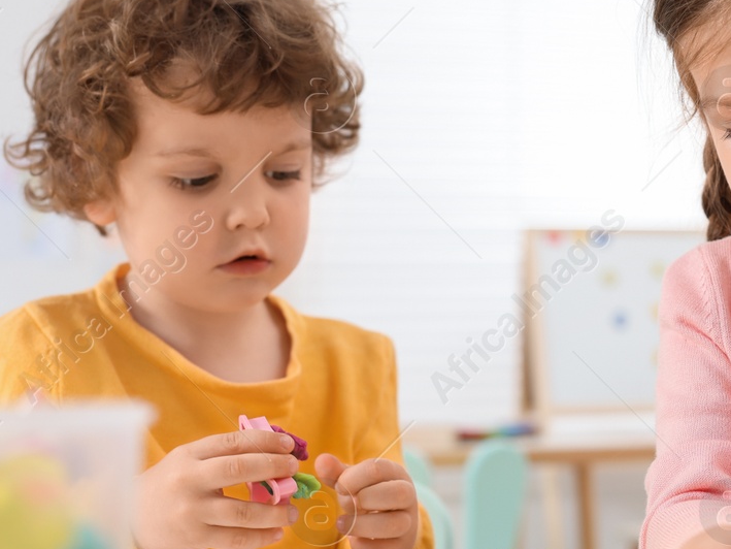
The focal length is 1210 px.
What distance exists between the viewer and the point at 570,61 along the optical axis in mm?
3360

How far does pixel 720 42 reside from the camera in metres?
0.93

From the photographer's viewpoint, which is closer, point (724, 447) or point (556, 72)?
point (724, 447)

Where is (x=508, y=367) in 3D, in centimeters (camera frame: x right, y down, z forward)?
(40, 26, 331)

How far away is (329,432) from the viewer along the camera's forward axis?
4.20 ft

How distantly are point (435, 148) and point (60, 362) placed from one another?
7.38 feet

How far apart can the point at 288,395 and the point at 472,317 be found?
2.09 meters

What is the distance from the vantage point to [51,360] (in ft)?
3.81

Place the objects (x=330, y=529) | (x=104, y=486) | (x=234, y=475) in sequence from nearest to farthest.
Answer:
(x=104, y=486)
(x=234, y=475)
(x=330, y=529)

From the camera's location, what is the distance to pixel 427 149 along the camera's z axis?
3.32 metres

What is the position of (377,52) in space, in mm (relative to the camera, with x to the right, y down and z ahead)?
(38, -600, 3309)

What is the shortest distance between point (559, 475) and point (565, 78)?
1102 mm

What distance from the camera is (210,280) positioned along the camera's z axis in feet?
3.96

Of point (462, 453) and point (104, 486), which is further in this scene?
point (462, 453)

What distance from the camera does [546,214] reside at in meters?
3.34

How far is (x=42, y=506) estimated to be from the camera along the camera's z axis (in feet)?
1.33

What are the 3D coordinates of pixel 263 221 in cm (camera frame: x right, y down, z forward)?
(-9, -5, 118)

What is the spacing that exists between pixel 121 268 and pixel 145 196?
5.3 inches

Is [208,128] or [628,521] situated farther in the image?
[628,521]

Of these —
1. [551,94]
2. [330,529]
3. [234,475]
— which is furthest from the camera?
[551,94]

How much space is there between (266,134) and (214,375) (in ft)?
0.83

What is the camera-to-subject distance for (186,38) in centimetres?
126

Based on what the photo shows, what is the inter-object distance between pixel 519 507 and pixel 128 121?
810 mm
